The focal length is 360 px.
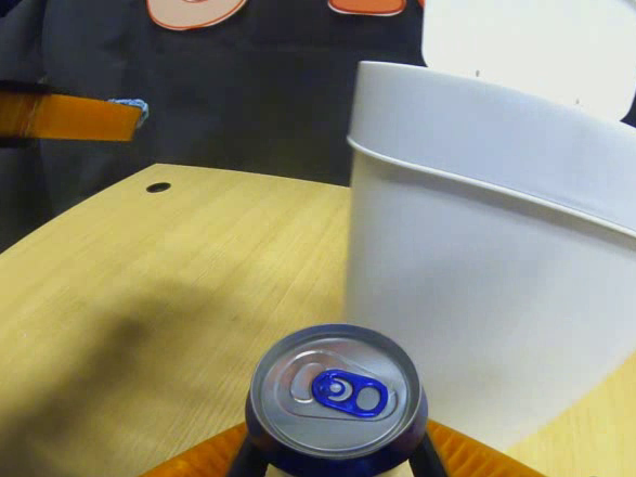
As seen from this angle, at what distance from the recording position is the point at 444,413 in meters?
0.207

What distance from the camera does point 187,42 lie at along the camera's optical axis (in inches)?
20.43

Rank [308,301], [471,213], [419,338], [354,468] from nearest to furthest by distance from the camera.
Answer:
1. [354,468]
2. [471,213]
3. [419,338]
4. [308,301]

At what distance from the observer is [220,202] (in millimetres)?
586

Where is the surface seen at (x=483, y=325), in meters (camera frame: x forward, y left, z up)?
(0.157, -0.085, -0.049)

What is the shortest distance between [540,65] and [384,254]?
240 mm

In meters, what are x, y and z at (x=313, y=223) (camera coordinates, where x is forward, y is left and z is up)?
(0.518, 0.007, 0.025)

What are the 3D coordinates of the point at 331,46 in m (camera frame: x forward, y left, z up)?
(0.468, -0.017, 0.346)

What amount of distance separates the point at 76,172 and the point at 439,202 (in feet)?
2.234

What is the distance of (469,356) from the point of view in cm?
17.1

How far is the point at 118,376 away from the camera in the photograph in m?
0.268

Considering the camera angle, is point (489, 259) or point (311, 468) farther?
point (489, 259)

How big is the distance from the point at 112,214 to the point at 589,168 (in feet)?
2.166

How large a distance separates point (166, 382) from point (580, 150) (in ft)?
1.133

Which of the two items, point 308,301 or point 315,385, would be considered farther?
point 308,301

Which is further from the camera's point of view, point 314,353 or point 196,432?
point 196,432

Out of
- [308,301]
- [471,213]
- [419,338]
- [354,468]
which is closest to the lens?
[354,468]

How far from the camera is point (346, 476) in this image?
83 mm

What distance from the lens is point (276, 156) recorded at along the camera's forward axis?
654 mm

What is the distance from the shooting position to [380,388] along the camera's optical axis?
99 millimetres

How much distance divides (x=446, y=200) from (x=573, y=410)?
30.5 centimetres

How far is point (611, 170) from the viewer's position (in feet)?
0.305
